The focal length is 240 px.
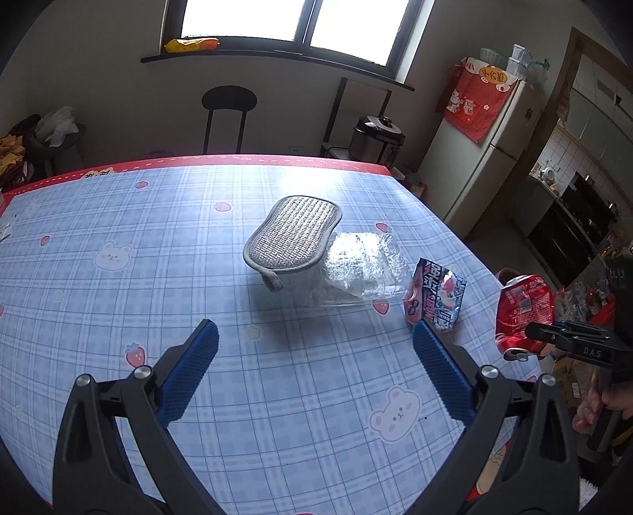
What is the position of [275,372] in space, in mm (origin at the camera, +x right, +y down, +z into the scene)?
(-41, 117, 220)

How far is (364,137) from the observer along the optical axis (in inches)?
44.60

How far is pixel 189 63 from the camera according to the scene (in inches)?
28.97

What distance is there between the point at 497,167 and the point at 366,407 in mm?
1722

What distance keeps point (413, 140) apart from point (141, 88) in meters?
1.814

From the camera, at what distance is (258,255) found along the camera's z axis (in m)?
0.262

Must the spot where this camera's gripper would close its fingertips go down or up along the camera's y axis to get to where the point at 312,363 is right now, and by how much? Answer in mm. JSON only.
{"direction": "down", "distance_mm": 79}

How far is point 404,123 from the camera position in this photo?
148.3 centimetres

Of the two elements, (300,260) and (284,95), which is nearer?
(300,260)

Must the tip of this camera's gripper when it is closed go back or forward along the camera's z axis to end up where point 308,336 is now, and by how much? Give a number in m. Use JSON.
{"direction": "forward", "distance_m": 0.125}

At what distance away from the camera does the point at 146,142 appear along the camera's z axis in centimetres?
92.4

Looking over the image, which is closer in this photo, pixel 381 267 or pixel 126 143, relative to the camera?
pixel 381 267

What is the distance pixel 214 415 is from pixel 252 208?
0.297 metres

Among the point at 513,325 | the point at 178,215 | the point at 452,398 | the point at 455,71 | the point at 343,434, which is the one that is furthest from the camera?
the point at 455,71

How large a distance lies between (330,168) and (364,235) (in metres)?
0.259

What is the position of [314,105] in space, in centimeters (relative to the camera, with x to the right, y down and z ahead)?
(-1.4, -83.5, 119.2)

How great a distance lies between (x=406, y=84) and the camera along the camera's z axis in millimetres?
1250

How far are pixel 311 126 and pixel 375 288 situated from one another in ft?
4.253

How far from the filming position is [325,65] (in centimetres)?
101.2

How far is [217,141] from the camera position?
113.0 cm

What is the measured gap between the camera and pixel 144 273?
0.819ft

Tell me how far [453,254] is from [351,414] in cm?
32.6

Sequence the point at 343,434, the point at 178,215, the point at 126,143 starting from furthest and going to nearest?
1. the point at 126,143
2. the point at 178,215
3. the point at 343,434

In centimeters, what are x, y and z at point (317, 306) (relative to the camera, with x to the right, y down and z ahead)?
(0.1, 6.1, 28.1)

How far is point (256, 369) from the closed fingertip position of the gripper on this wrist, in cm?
13.2

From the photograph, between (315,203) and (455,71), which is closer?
(315,203)

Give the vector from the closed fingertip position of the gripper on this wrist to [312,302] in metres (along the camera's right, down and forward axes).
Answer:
(-0.005, 0.021, 0.145)
